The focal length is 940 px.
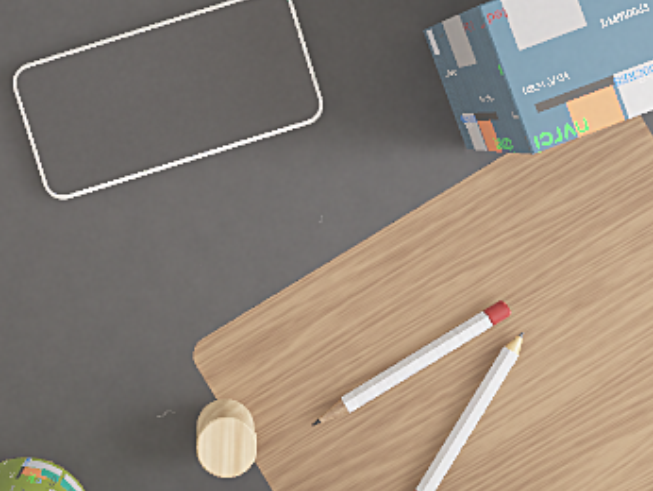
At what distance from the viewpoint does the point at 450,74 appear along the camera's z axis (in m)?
0.491

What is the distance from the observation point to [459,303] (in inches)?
20.81

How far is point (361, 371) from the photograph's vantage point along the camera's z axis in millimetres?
526

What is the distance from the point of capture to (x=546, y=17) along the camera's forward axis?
0.411 metres

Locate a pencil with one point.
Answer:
(418, 361)

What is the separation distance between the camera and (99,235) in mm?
499

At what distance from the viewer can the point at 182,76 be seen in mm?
486
